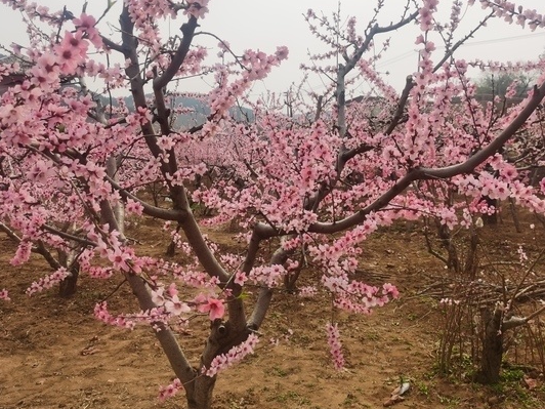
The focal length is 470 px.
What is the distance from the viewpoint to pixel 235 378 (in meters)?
4.46

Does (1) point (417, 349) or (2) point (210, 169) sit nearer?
(1) point (417, 349)

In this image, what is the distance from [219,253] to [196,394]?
544cm

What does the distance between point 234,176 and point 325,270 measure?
9014 millimetres

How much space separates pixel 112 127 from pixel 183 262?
594cm

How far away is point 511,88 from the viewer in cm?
694

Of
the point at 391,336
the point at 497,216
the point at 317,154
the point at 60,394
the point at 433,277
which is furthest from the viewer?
the point at 497,216

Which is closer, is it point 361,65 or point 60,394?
point 60,394

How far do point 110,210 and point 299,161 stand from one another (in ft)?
5.25

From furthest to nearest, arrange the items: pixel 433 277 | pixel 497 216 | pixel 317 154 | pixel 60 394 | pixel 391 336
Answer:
1. pixel 497 216
2. pixel 433 277
3. pixel 391 336
4. pixel 60 394
5. pixel 317 154

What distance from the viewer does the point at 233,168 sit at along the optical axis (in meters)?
12.5

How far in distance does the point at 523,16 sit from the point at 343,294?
6.94 ft

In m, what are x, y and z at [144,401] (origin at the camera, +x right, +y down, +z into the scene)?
(-1.08, 1.66, 4.04)

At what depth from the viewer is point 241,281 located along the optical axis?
110 inches

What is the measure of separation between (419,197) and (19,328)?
5064mm

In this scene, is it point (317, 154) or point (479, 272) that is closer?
point (317, 154)

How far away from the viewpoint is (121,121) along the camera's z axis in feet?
10.1

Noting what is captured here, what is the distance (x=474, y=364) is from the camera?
14.3ft

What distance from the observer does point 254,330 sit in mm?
3097

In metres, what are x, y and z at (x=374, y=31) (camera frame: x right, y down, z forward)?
(1.04, -1.76, 4.80)

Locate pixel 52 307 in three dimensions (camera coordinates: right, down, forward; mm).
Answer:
(-2994, 1396, 6525)

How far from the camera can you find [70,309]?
21.2 ft

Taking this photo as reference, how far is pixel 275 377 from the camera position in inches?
176
